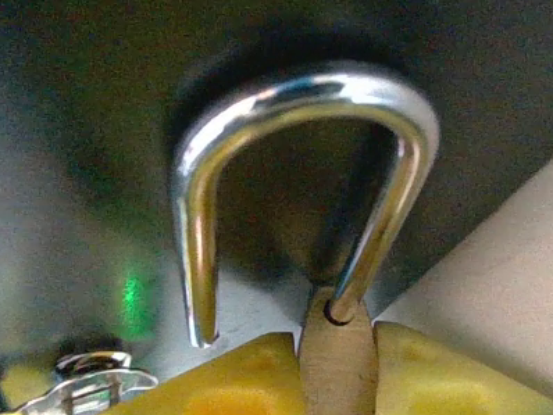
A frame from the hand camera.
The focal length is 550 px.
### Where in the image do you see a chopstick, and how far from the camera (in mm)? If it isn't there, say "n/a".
n/a

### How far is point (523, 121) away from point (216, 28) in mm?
Around 39 mm.

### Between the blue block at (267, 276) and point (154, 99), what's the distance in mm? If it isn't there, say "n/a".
n/a

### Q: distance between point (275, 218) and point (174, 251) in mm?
Around 15 mm.

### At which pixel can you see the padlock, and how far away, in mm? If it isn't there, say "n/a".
(338, 403), 80 mm

